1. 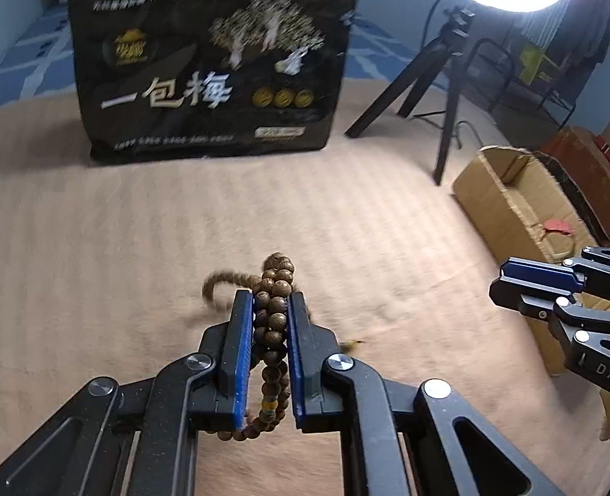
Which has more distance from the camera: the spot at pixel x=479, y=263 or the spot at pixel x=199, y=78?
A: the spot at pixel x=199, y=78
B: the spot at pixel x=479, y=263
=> B
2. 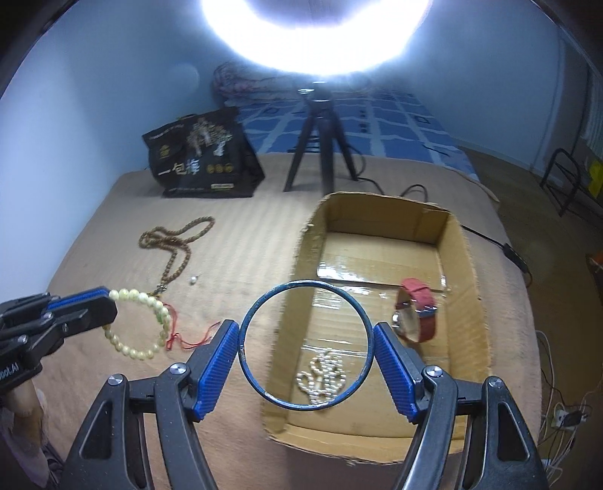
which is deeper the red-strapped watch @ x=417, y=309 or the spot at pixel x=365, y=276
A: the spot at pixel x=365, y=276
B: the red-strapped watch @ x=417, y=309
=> A
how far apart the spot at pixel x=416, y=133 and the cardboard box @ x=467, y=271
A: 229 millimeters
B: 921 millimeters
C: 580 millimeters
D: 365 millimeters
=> C
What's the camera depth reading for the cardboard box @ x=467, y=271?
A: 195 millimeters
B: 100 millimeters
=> A
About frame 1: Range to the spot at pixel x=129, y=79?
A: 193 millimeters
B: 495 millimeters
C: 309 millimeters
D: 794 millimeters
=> A
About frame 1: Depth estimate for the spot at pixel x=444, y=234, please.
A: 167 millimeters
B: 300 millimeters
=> B
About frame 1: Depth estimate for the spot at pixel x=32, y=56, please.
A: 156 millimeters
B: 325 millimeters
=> B
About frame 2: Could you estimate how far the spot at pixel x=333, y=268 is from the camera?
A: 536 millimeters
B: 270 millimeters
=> B
